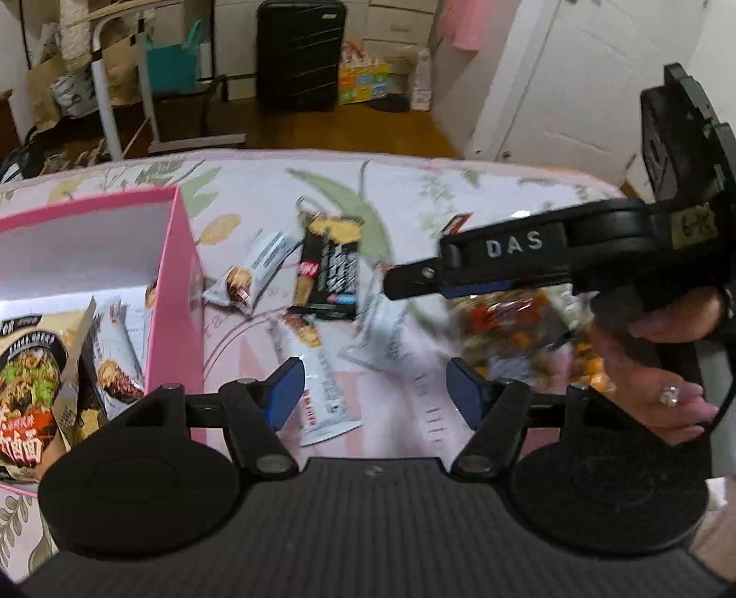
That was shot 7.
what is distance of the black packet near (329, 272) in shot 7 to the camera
29.5 cm
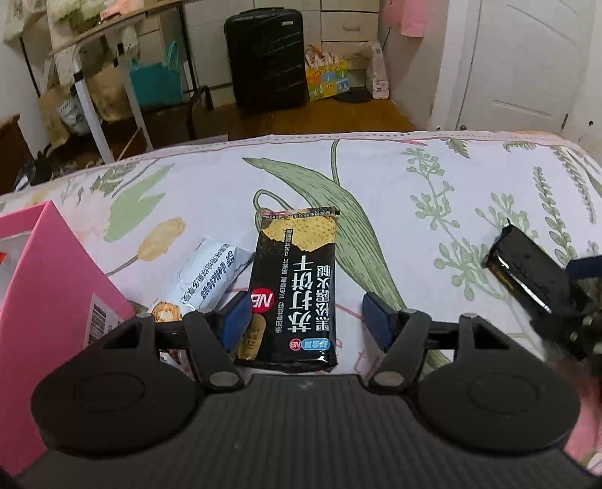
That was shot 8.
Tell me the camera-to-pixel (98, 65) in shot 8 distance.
89.9 cm
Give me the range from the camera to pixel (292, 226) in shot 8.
19.9 cm
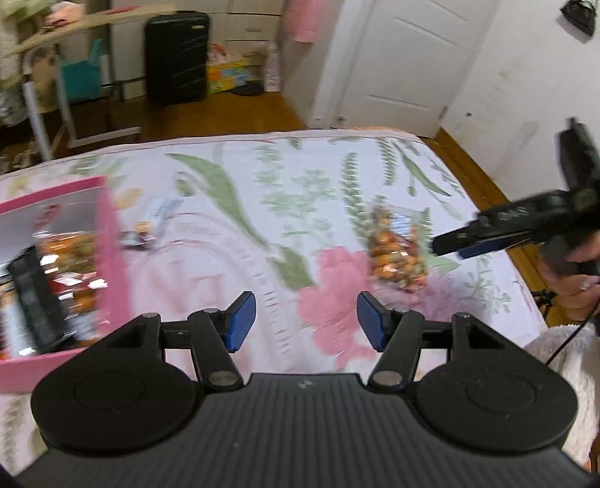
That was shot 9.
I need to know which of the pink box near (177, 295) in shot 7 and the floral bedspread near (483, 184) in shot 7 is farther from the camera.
the floral bedspread
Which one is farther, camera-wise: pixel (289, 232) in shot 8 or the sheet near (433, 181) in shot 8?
the sheet near (433, 181) in shot 8
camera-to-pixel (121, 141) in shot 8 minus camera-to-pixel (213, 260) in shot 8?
97.1 cm
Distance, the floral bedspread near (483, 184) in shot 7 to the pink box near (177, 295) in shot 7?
39.8 cm
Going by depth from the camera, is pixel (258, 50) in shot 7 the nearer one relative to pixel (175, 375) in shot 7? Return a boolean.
false
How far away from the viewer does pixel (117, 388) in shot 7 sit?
18.7 cm
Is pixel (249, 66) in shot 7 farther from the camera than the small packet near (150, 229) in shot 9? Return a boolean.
true
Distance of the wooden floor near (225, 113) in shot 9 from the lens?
139.9 cm
